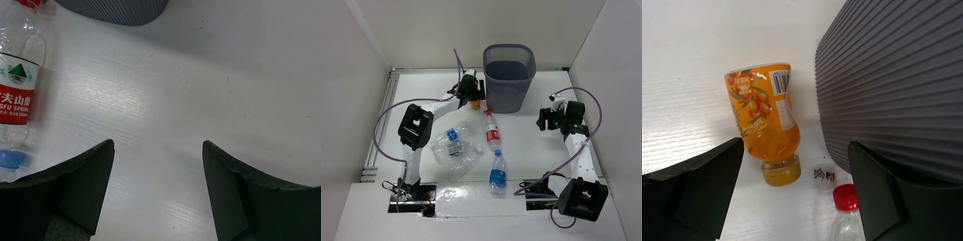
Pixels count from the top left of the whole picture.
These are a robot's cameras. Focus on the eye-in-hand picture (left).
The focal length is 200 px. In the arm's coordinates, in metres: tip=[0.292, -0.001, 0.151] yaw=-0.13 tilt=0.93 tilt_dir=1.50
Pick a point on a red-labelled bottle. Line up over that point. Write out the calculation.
Red-labelled bottle: pixel (17, 85)
Where the gripper would land: (169, 137)
Gap right in the picture ≈ -0.199 m
Gap up in the picture ≈ 0.070 m
Picture right, in the arm's axes = (cos(yaw), sin(yaw)) = (cos(-0.13), sin(-0.13)) = (0.992, -0.130)
Picture up, in the arm's axes = (-sin(yaw), cos(yaw)) = (0.130, 0.992)
Move = gap right × picture right + gap up × picture up = -0.199 × (0.992, -0.130) + 0.070 × (0.130, 0.992) = (-0.188, 0.095) m
New position = tip + move = (0.292, -0.001) + (-0.188, 0.095) = (0.104, 0.094) m
Length of the move = √((-0.188)² + 0.095²) = 0.211 m
Lined up already (within 0.02 m)? 0.211 ≥ 0.02, so no
